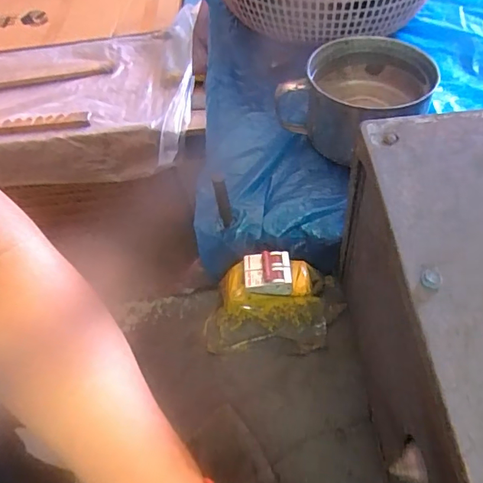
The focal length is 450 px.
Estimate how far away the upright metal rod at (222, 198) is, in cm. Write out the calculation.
Edge pixels: (216, 175), (229, 227)
Real span ≈ 5.2 cm
Span in pixels = √((229 − 216)² + (227 − 175)²) = 54 px
Distance = focal length × real span / span in pixels = 450 × 5.2 / 54 = 43.3 cm
